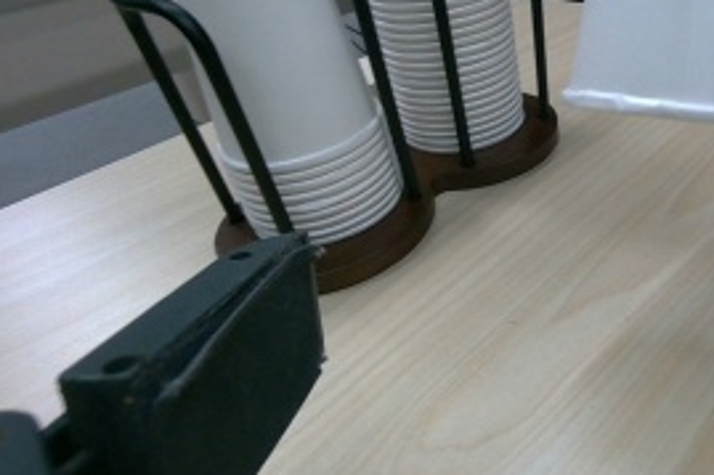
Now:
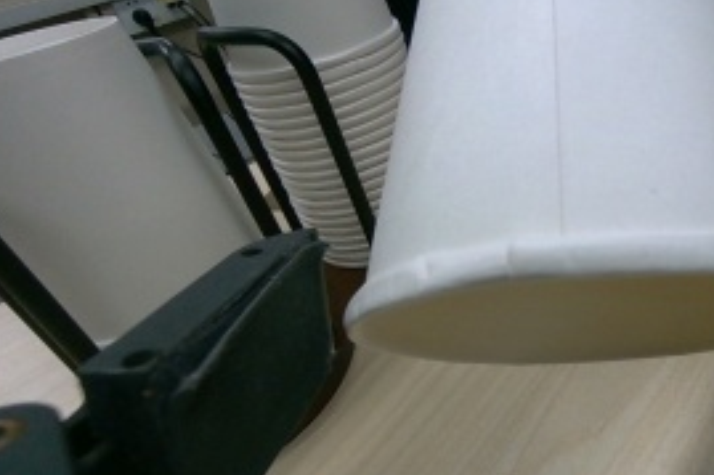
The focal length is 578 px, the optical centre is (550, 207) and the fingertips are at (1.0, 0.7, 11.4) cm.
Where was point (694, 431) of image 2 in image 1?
[710, 294]
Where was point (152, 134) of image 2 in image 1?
[318, 8]
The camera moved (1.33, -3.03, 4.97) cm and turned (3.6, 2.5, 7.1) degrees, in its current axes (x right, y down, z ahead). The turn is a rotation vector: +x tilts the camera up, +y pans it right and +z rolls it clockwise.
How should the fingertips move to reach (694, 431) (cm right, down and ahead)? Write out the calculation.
Same point in image 1: (710, 294)
Lens distortion: small
Corrected for the turn = (710, 294) rotated by (-3.6, -2.5, -7.1) degrees = (696, 311)
Shift in y = 311 − 431 = -120 px
Pixels from centre = 311 − 207 = 104 px
Depth = (focal length × move down − pixels from centre × move ahead) / shift = (578 × (-3.03) − 104 × 4.97) / (-120) = (-1751.34 − 516.88) / (-120) = -2268.22 / (-120) = 18.9 cm
Right of the camera = (x − centre x) × depth / focal length = (694 − 550) × 18.9 / 578 = 4.7 cm
Down from the camera = (y − centre y) × depth / focal length = (431 − 207) × 18.9 / 578 = 7.3 cm
Offset = (right, down, depth) − fingertips = (4.7, 7.3, 18.9) − (1.0, 0.7, 11.4) = (3.7, 6.6, 7.5) cm
Between the fingers? no
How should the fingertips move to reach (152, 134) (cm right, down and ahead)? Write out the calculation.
Same point in image 1: (318, 8)
Lens distortion: small
Corrected for the turn = (318, 8) rotated by (-3.6, -2.5, -7.1) degrees = (272, 76)
Shift in x = 272 − 152 = 120 px
Pixels from centre = 272 − 550 = -278 px
Depth = (focal length × move right − pixels from centre × move ahead) / shift = (578 × 1.33 − (-278) × 4.97) / 120 = (768.74 − (-1381.66)) / 120 = 2150.4 / 120 = 17.9 cm
Right of the camera = (x − centre x) × depth / focal length = (152 − 550) × 17.9 / 578 = -12.3 cm
Down from the camera = (y − centre y) × depth / focal length = (134 − 207) × 17.9 / 578 = -2.3 cm
Offset = (right, down, depth) − fingertips = (-12.3, -2.3, 17.9) − (1.0, 0.7, 11.4) = (-13.3, -3.0, 6.5) cm
Between the fingers? no
